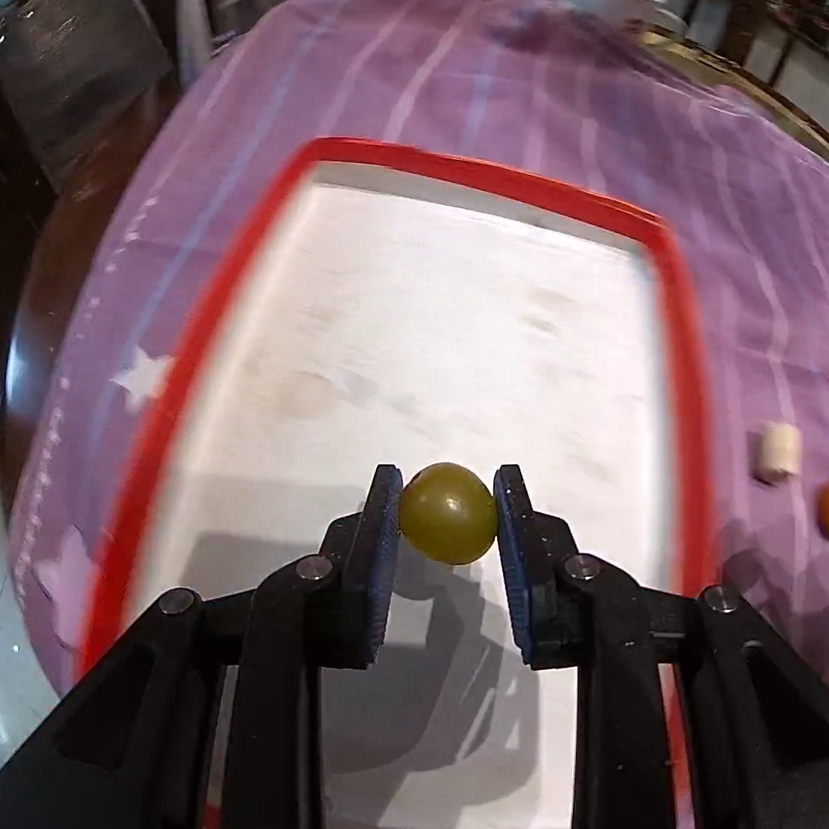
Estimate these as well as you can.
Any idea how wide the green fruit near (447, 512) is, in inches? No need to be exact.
1 inch
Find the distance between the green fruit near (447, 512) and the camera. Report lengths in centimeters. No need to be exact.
11 centimeters
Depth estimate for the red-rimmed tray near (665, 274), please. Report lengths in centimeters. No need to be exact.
22 centimeters
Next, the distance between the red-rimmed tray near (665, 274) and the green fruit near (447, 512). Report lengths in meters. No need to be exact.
0.18 meters
